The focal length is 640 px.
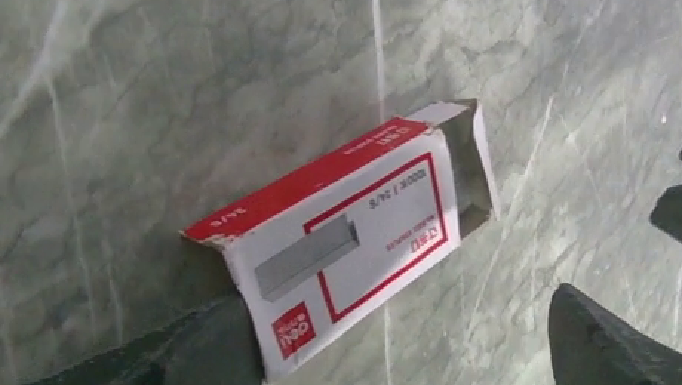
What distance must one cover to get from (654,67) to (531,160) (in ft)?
0.334

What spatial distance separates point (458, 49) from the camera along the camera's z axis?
0.191m

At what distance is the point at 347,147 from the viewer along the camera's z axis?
0.165m

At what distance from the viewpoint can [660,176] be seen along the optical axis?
295 mm

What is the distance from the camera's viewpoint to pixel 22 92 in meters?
0.120

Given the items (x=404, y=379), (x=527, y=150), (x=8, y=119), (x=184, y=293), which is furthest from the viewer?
(x=527, y=150)

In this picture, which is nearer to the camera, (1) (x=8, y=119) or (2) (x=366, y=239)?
(1) (x=8, y=119)

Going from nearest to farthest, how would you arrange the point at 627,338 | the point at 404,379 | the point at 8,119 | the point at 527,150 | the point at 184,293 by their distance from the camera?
the point at 627,338 → the point at 8,119 → the point at 184,293 → the point at 404,379 → the point at 527,150

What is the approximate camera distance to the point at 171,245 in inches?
5.57

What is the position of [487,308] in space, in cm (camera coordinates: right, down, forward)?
(5.1, 4.1, 21.7)

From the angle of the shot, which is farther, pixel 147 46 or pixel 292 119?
pixel 292 119

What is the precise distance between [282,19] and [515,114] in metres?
0.095

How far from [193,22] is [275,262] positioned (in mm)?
52

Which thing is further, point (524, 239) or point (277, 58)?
point (524, 239)

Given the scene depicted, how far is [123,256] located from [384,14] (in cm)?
8.9

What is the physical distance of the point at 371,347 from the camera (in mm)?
183

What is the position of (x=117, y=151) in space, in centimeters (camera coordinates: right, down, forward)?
(-4.3, -0.8, 13.2)

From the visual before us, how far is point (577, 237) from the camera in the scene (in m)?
0.251

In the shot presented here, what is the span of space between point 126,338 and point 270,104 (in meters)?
0.059

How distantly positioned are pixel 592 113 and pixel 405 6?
0.360 ft

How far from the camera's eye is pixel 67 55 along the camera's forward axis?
0.407 ft

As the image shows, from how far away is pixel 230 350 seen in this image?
0.402 feet

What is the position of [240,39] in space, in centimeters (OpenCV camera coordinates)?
(-2.1, -3.3, 14.6)
